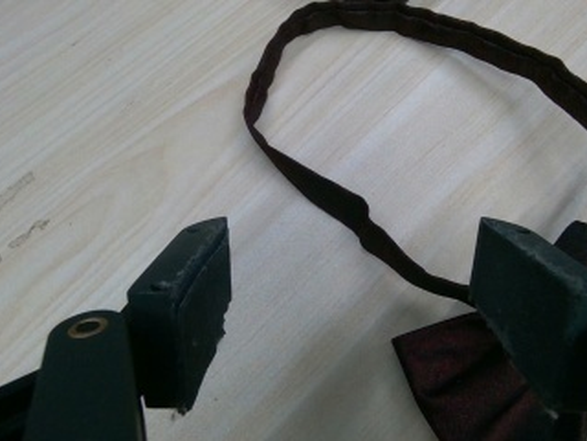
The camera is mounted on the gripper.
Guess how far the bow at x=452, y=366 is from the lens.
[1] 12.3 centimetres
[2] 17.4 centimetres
1
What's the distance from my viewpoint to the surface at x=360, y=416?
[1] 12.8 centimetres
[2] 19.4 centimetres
1
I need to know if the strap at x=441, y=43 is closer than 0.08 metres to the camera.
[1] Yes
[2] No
2
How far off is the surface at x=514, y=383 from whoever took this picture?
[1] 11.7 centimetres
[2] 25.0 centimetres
1
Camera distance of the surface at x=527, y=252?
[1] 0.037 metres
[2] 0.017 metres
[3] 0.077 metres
3
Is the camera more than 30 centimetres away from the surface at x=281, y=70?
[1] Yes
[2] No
2
